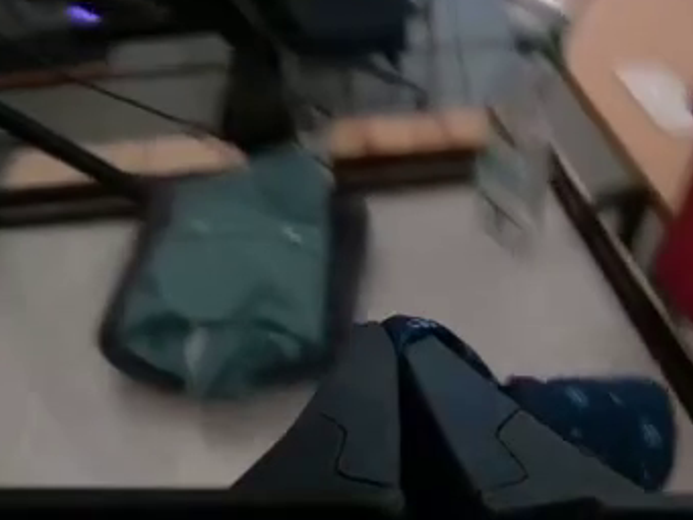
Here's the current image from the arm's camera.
Depth to the spot at [185, 326], please. Answer in centimeters. Roughly is fine.
58 centimeters
What's the depth of the spot at [149, 437] in this frame? Answer in centimeters. Roughly is fine.
59 centimeters
The spot at [311, 429] from the spot at [185, 326], distance? Answer in centimeters. Roughly is fine.
53 centimeters
